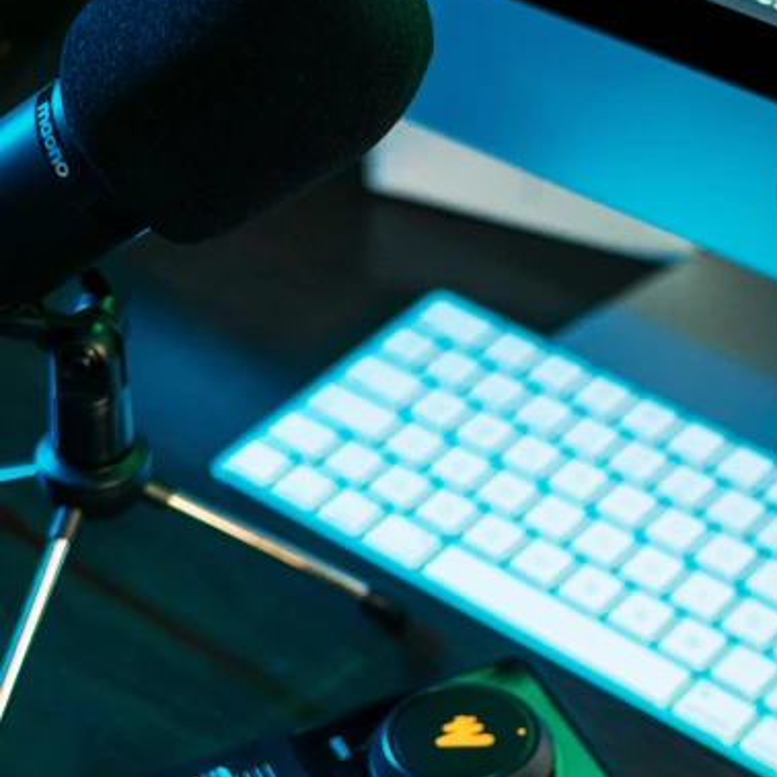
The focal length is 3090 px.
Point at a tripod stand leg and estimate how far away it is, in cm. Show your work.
Position in the image: (274, 547)
Edges: (146, 486), (401, 613)
Size in the image = sqrt((401 - 146)^2 + (613 - 486)^2) = 285 px
Physical size: about 7.7 cm
Depth = focal length * physical size / size in the image = 3090 * 7.7 / 285 = 83.5 cm
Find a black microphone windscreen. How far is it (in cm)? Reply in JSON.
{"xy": [243, 56], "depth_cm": 67.9}
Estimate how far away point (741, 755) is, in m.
0.80
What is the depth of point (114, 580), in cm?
85.3
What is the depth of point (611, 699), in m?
0.82
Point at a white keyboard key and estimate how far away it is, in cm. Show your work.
Position in the image: (558, 627)
Edges: (432, 560), (679, 691)
Size in the image = sqrt((679 - 432)^2 + (691 - 560)^2) = 280 px
Physical size: about 7.5 cm
Depth = focal length * physical size / size in the image = 3090 * 7.5 / 280 = 82.8 cm
